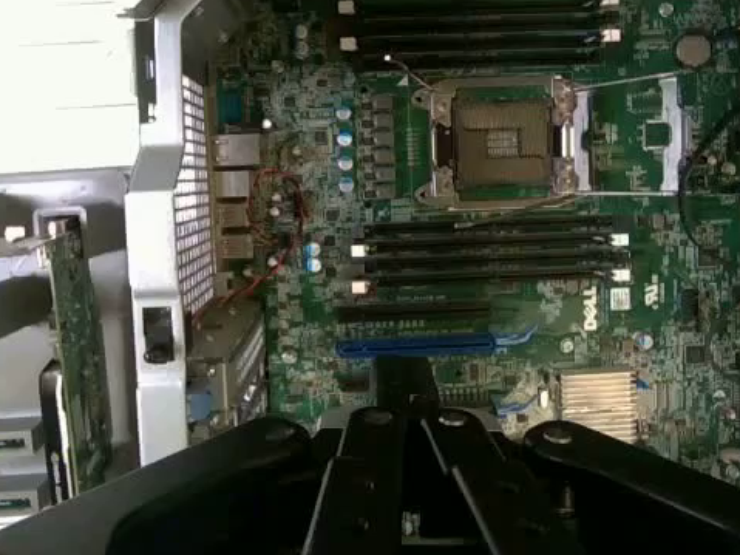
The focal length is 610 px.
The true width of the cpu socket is 3.3 in.
